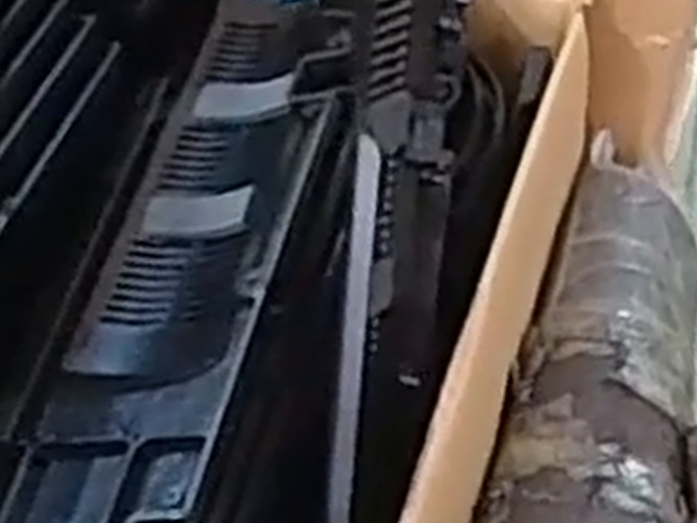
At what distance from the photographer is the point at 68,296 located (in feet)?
2.037

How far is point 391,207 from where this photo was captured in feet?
1.892

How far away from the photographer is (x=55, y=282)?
2.037 feet

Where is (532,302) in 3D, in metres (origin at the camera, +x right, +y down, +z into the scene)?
(0.096, 0.021, 0.722)

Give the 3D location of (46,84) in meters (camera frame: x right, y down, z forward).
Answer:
(-0.128, -0.075, 0.628)

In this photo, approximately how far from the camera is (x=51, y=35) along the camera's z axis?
25.08 inches

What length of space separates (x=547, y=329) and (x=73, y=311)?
23.7cm

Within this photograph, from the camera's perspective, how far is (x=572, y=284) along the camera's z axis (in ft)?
2.374

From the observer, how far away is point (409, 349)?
626 mm

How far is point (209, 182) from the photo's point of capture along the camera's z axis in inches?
25.44

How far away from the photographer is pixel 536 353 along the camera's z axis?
2.310 ft

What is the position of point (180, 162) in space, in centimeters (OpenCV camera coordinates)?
(-7.6, -4.5, 66.1)

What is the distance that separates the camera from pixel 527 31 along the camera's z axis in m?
0.753
